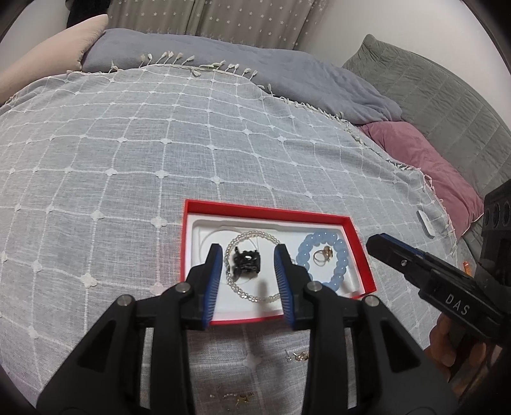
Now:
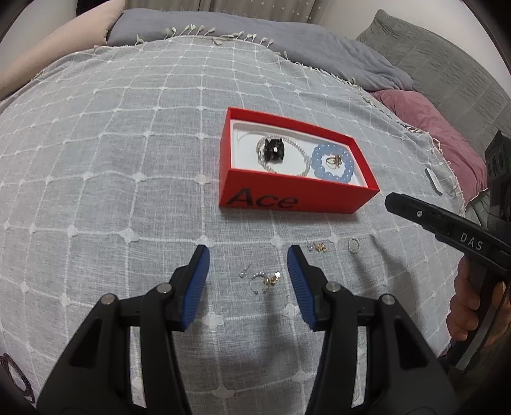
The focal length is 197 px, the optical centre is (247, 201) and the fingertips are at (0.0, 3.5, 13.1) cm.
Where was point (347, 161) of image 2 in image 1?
[340, 251]
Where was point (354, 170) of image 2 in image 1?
[348, 263]
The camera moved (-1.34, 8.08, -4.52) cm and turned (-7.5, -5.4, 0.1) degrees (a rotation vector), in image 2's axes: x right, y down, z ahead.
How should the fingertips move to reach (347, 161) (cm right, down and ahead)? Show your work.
Match in image 1: (340, 251)
Lens distortion: too large to triangulate
Depth ≈ 22.7 cm
Right of the camera ≈ 12.9 cm
Down from the camera ≈ -5.2 cm
Offset = (right, down, depth) - fingertips = (12.9, -5.2, 22.7) - (0.0, 3.5, 13.1) = (12.9, -8.7, 9.6) cm
If I closed now, would that point be between the fingertips? no
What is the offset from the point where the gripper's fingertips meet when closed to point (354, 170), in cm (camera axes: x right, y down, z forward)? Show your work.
Match in image 1: (348, 263)
Lens distortion: too large to triangulate
Depth ≈ 22.4 cm
Right of the camera ≈ 13.8 cm
Down from the camera ≈ -4.0 cm
Offset = (right, down, depth) - fingertips = (13.8, -4.0, 22.4) - (0.0, 3.5, 13.1) = (13.8, -7.5, 9.3) cm
If I closed now, would that point be between the fingertips? no
